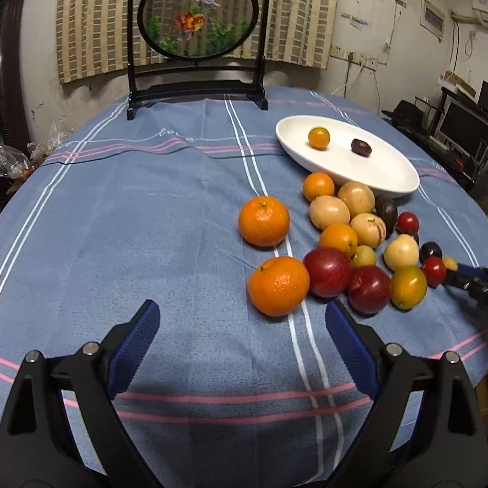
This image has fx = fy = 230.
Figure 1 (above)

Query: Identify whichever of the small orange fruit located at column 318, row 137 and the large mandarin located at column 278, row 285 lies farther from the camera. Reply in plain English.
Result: The small orange fruit lies farther out.
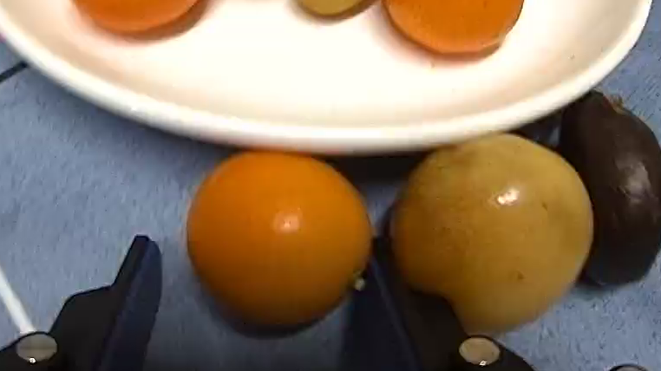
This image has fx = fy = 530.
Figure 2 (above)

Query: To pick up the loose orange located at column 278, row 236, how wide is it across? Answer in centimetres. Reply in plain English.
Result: Approximately 3.8 centimeters.
